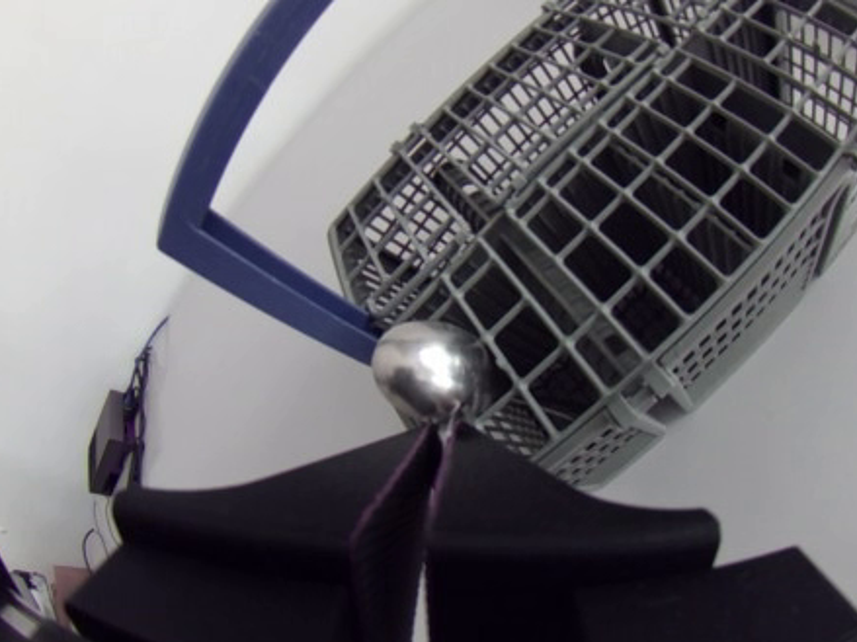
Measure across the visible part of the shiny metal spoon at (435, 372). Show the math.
True size ~ 3.2 cm
Edge pixels: (374, 376), (489, 369)
Size in pixels = sqrt((489 - 374)**2 + (376 - 369)**2) = 115 px
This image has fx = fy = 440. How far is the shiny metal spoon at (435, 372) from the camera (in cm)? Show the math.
Distance from the camera = focal length * true size / size in pixels = 440 * 3.2 / 115 = 12.2 cm
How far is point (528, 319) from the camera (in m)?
0.13
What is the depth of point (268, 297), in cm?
11.3
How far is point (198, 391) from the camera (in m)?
0.50
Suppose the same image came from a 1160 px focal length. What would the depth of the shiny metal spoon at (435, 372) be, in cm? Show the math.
Distance from the camera = focal length * true size / size in pixels = 1160 * 3.2 / 115 = 32.3 cm
